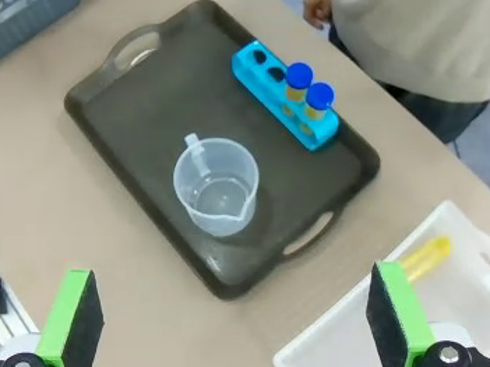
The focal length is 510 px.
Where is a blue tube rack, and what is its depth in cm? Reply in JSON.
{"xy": [261, 78], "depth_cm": 68.0}
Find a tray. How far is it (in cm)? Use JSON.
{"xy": [165, 85], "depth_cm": 75.1}
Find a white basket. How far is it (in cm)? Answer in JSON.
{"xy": [479, 292], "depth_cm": 59.2}
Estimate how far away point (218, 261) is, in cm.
63.8
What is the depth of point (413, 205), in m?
0.66
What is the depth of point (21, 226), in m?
0.67
